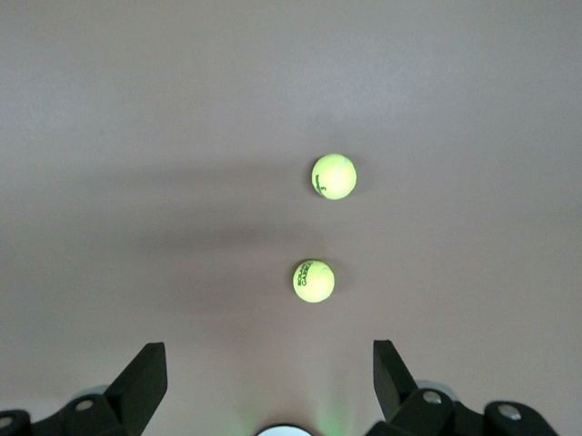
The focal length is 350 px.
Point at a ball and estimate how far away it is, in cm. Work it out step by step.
Pixel: (334, 172)
Opposite edges: (334, 153), (334, 199)
Apparent size = 199 - 153 = 46 px
Actual size ≈ 6.7 cm
Distance = focal length * actual size / apparent size = 350 * 6.7 / 46 = 51.0 cm
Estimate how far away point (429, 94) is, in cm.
53.0
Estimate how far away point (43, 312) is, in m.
0.64
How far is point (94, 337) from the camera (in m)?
0.65
